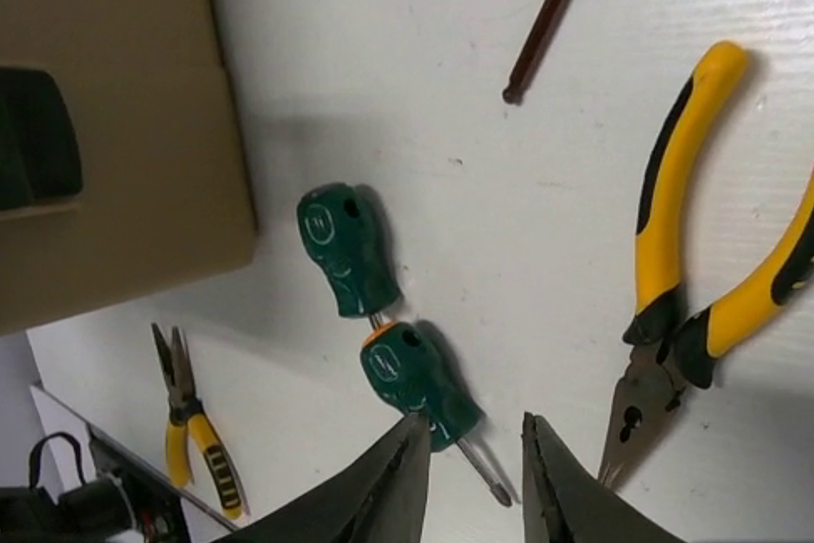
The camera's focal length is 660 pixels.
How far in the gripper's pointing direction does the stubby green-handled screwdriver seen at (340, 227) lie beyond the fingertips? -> approximately 5.6in
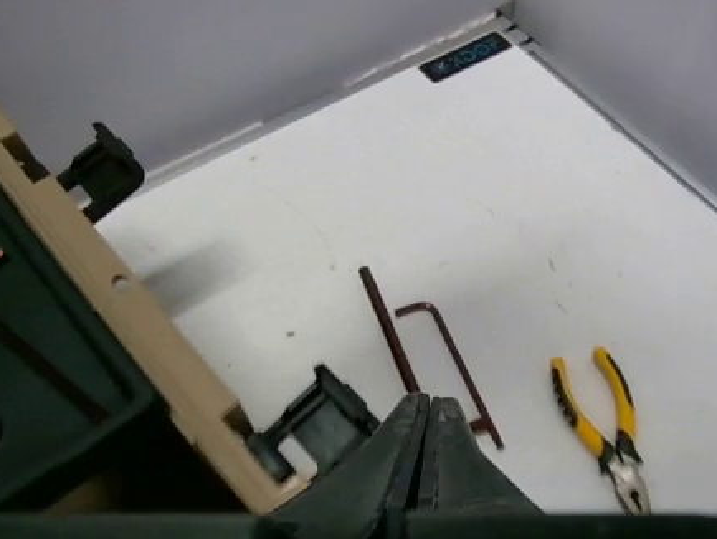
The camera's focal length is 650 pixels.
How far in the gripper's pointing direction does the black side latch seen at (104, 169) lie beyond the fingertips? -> approximately 11.3in
